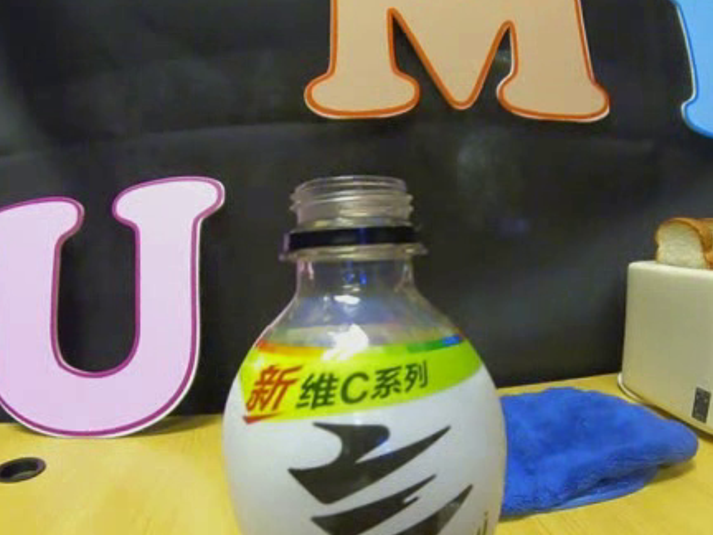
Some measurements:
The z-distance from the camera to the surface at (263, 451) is 8.0 centimetres.
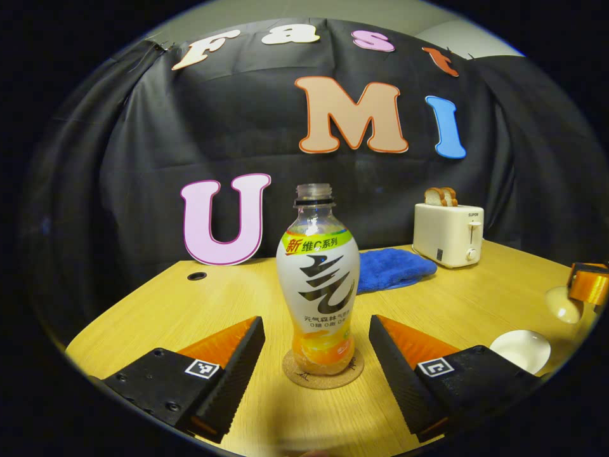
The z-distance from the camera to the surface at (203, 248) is 53.5 centimetres.
